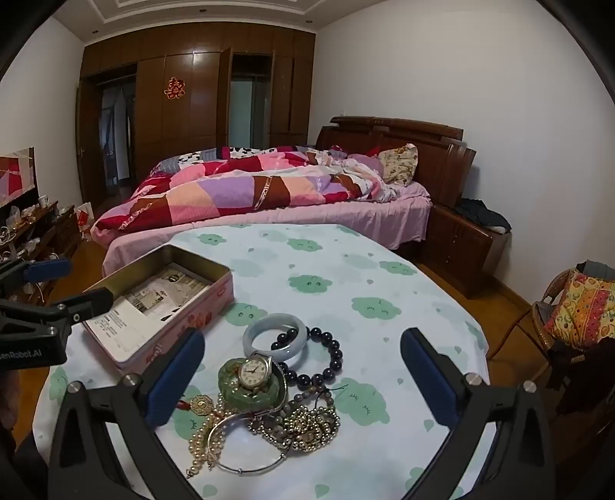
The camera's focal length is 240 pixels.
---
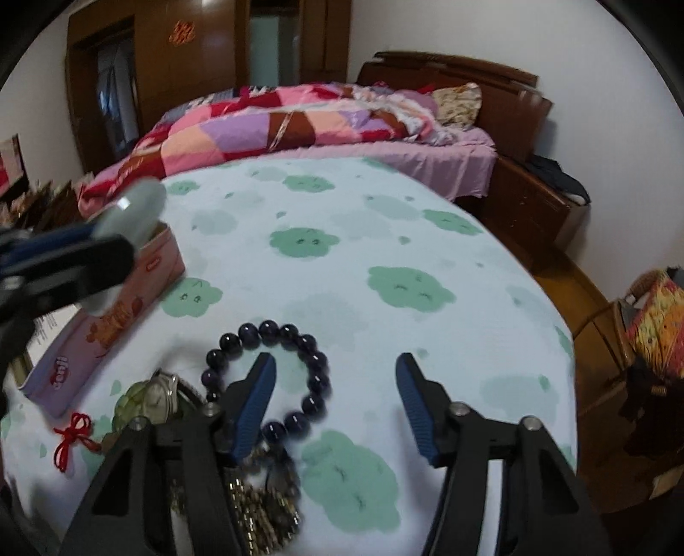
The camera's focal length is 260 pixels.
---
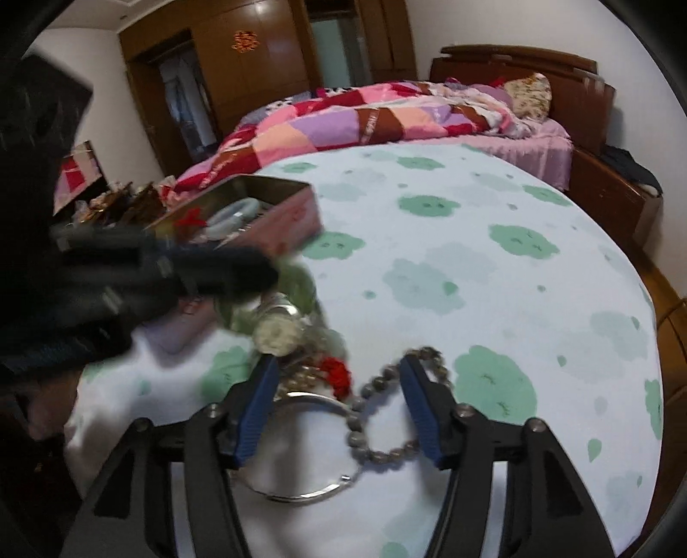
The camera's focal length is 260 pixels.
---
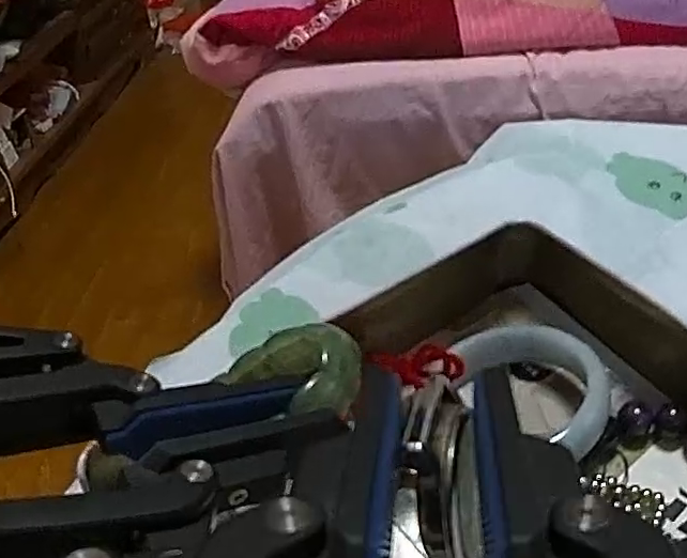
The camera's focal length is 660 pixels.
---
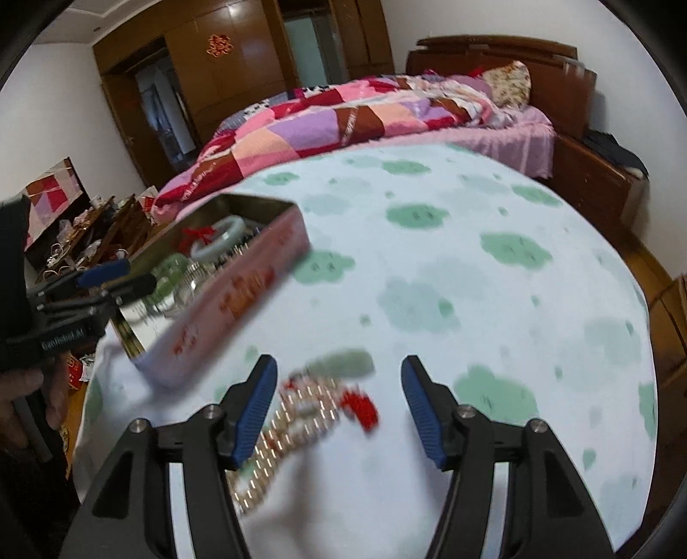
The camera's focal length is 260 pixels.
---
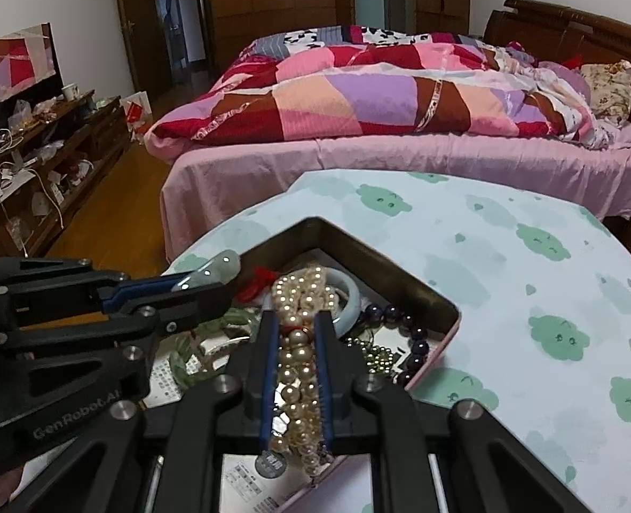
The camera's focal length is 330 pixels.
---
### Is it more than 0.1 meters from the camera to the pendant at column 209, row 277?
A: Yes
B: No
A

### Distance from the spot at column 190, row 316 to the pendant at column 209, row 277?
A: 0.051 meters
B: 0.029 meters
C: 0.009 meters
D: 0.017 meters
B

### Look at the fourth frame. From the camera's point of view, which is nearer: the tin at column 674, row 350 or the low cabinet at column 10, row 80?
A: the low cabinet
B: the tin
B

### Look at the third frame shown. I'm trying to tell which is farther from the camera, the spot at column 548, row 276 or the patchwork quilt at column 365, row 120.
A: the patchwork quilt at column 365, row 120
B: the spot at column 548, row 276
A

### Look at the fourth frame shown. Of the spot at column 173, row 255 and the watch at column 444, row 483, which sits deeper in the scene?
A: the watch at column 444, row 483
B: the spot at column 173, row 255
B

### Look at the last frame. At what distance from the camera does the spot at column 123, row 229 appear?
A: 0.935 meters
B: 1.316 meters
B

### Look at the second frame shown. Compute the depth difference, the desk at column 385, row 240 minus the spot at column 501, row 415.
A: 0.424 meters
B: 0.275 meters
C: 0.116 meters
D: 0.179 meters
C

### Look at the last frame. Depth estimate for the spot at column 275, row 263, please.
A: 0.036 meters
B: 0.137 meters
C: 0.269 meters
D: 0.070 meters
C

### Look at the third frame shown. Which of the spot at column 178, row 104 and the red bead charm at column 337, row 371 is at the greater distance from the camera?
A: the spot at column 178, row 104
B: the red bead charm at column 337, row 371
A

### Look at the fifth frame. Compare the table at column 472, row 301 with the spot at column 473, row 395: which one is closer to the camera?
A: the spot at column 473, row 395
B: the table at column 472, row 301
A

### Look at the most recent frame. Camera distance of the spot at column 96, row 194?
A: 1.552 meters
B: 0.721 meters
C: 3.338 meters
A

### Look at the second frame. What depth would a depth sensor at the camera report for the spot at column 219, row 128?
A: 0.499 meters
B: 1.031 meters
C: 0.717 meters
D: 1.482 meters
C

